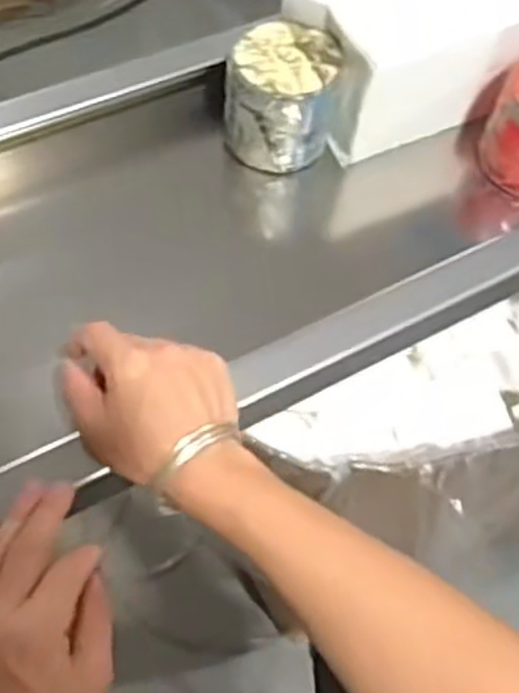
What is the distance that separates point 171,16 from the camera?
1806mm

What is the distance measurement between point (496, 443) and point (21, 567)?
0.491m

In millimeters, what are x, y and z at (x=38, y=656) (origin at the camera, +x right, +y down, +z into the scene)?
(-110, 151, 444)

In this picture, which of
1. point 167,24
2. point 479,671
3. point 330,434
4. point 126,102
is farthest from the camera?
point 167,24

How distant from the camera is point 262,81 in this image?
60.8 centimetres

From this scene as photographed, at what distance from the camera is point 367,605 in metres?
0.431

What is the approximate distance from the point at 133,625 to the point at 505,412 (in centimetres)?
69.6

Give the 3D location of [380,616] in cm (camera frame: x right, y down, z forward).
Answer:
(5.8, 12.6, 42.7)

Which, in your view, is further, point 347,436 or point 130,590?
point 130,590

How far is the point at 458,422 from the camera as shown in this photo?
0.964 m

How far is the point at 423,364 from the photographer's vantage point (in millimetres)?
995

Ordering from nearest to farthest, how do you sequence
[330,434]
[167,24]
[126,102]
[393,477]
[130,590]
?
[126,102], [393,477], [330,434], [130,590], [167,24]

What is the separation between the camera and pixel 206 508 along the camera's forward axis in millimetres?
480

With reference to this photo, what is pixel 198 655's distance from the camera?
4.391 ft

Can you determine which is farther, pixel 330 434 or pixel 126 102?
pixel 330 434

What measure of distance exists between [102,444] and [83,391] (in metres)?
0.035

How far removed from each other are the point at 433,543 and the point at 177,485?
1.393 ft

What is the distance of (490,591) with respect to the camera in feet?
5.027

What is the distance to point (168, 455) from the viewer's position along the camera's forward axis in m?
0.488

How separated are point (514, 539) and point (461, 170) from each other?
2.820ft

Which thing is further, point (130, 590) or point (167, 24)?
point (167, 24)

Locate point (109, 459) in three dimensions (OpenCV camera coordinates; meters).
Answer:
(-0.089, 0.065, 0.509)

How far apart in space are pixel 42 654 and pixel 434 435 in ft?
1.978
